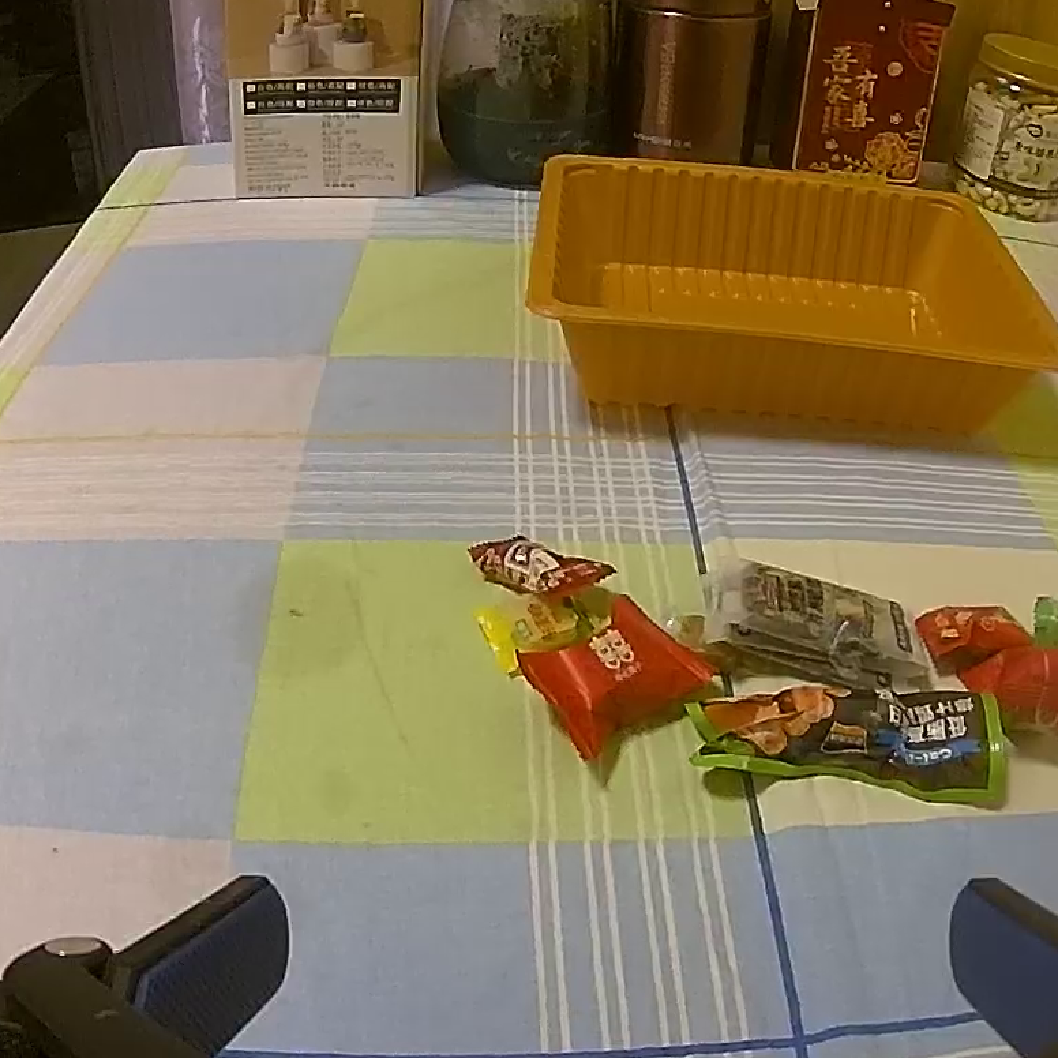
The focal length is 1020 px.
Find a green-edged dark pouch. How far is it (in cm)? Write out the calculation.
Pixel: (854, 746)
Edge pixels: (692, 716), (1006, 751)
Size in the image = √((1006 - 692)² + (751 - 716)²) = 316 px
Physical size ≈ 11.2 cm
Depth = focal length · physical size / size in the image = 1020 · 11.2 / 316 = 36.2 cm
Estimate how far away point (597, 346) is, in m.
0.462
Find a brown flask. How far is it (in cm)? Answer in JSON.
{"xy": [697, 44], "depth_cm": 62.2}
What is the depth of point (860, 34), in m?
0.625
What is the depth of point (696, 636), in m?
0.388
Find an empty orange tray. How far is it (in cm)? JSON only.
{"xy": [792, 242], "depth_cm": 59.6}
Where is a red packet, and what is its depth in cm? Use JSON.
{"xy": [870, 85], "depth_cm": 65.6}
